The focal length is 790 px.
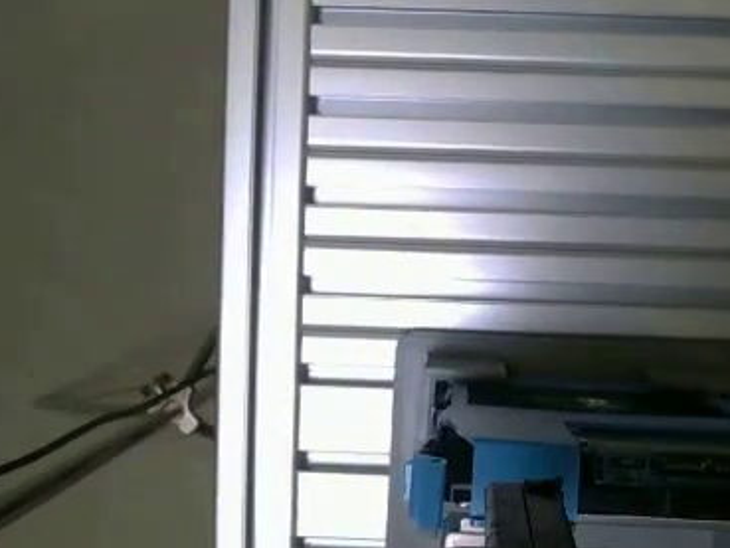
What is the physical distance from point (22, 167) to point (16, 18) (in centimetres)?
22.3

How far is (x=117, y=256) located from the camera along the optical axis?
4.014ft

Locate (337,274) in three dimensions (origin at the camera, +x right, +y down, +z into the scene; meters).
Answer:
(-0.012, 0.000, 0.353)

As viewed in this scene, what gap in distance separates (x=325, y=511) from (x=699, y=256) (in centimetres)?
20.2

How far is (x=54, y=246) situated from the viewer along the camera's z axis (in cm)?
123.9

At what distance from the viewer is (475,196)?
343 mm

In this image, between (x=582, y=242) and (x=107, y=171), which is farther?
(x=107, y=171)

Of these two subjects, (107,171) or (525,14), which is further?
(107,171)

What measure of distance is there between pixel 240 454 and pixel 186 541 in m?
0.952

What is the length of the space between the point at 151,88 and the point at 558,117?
3.223 feet

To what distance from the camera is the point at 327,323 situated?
1.162 ft

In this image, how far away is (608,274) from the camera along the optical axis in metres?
0.335

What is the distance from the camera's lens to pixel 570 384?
1.109ft

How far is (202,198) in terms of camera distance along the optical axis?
1201mm

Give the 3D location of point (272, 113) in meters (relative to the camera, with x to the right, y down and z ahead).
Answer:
(-0.041, -0.071, 0.356)

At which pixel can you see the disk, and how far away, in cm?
(657,456), 19.2 cm

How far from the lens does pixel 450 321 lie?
1.134ft

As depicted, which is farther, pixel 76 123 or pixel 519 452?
pixel 76 123
